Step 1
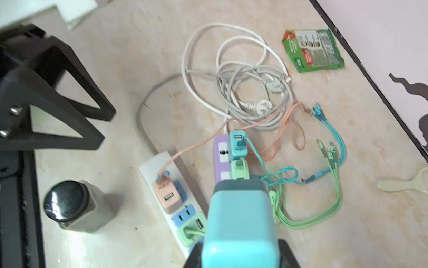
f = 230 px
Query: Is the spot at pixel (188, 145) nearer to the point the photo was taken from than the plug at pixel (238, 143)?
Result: no
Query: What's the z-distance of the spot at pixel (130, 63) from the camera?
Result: 50.2 centimeters
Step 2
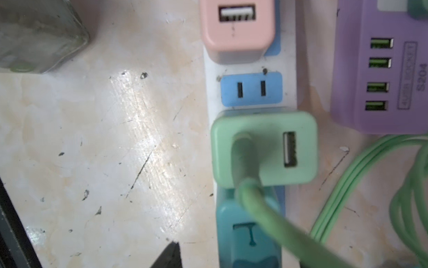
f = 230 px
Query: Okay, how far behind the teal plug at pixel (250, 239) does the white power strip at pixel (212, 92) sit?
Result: 4.8 centimeters
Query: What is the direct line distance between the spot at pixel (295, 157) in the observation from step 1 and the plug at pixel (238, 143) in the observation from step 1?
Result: 15.2 centimeters
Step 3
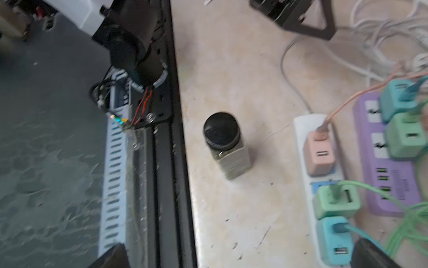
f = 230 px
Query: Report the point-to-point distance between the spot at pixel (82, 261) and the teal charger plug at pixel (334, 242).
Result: 32.3 centimeters
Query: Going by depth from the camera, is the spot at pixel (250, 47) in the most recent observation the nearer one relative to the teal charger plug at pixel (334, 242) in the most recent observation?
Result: no
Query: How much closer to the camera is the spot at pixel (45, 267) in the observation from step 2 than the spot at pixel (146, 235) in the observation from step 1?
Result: 18.6 centimeters
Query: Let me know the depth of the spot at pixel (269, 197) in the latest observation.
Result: 32.3 centimeters
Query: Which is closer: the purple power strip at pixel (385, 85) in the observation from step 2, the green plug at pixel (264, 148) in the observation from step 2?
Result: the green plug
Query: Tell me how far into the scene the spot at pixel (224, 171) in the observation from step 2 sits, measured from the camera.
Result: 8.7 centimeters
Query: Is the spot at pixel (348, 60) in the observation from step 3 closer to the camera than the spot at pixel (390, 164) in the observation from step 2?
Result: no
